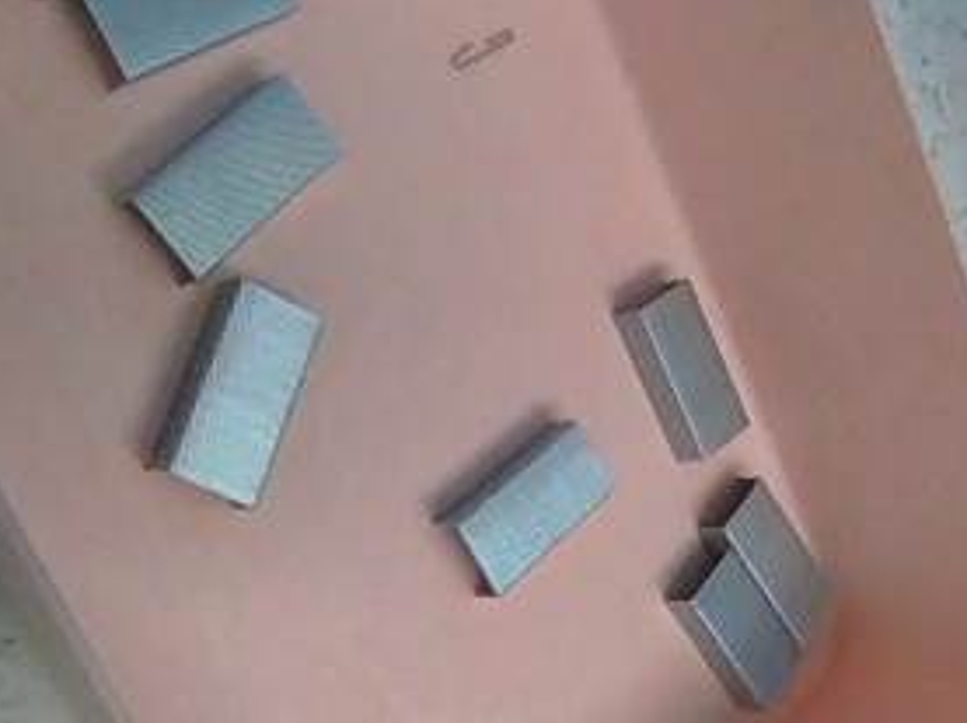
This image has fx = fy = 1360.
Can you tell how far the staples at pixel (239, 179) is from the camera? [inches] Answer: Roughly 6.6 inches
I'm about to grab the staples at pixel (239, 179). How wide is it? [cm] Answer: Roughly 1.3 centimeters
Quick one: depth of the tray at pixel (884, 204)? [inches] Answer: Roughly 7.8 inches
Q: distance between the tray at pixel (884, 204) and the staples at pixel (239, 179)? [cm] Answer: Roughly 9.1 centimeters
